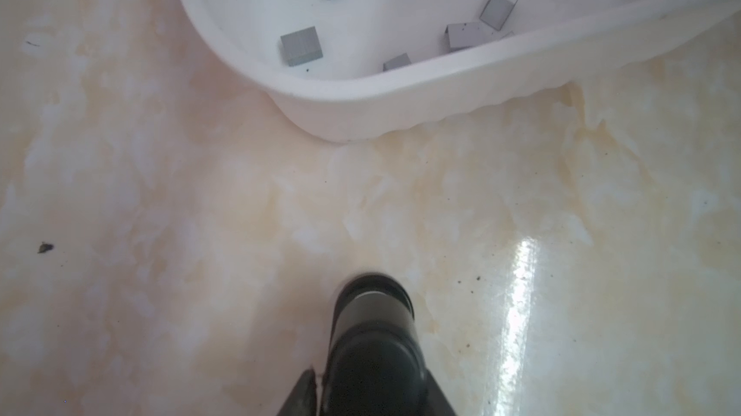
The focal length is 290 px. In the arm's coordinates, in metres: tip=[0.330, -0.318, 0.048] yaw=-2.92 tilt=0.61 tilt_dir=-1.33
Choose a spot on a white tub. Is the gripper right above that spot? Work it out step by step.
White tub: pixel (609, 22)
Where the gripper would land: (361, 387)
Offset right in the picture ≈ 0.073 m
Offset up in the picture ≈ 0.102 m
Picture right, in the arm's axes = (cos(yaw), sin(yaw)) = (cos(-2.92), sin(-2.92)) = (-0.976, -0.220)
Picture up, in the arm's axes = (-sin(yaw), cos(yaw)) = (0.220, -0.976)
Move = offset right × picture right + offset up × picture up = 0.073 × (-0.976, -0.220) + 0.102 × (0.220, -0.976) = (-0.049, -0.116) m
Target = tip + move = (0.330, -0.318) + (-0.049, -0.116) = (0.281, -0.434) m
Length of the move = √((-0.049)² + (-0.116)²) = 0.126 m
Lined up (within 0.02 m)? 0.126 ≥ 0.02, so no
